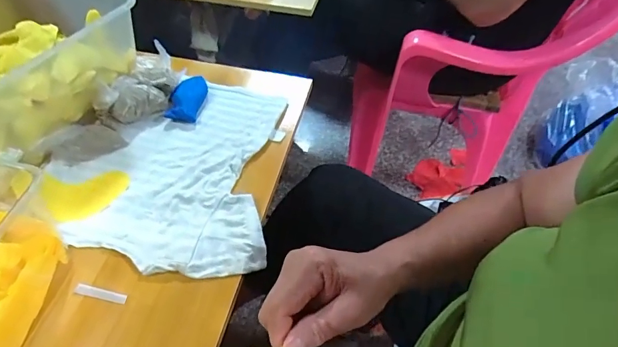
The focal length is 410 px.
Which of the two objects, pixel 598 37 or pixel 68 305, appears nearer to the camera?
pixel 68 305

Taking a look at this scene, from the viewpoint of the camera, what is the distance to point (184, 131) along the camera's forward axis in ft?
1.989

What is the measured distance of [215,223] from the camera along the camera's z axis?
0.507 m

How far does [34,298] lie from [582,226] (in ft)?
1.553

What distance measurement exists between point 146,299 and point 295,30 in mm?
723

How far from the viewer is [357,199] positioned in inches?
25.05

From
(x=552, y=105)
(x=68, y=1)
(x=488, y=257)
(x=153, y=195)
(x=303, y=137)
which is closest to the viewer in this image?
(x=488, y=257)

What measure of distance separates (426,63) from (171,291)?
0.611m

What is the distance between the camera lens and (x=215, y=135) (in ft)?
1.985

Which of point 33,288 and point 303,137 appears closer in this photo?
point 33,288

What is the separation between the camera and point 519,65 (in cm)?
73.5

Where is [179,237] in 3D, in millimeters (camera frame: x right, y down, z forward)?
(-155, 76, 495)

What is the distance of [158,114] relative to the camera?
61.8 centimetres

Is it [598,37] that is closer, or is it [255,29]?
[598,37]

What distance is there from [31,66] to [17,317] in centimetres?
29.3

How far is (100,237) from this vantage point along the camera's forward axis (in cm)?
49.1

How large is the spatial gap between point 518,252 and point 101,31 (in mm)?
575

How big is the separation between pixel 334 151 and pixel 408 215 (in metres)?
0.629

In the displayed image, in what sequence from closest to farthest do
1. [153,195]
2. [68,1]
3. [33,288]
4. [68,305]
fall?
[33,288] < [68,305] < [153,195] < [68,1]

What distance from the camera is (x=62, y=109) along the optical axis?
549mm

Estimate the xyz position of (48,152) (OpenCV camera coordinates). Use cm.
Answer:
(-35.2, -2.8, 55.8)

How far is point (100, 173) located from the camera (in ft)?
1.809

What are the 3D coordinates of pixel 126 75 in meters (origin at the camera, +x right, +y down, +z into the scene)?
(-0.267, -0.143, 0.604)
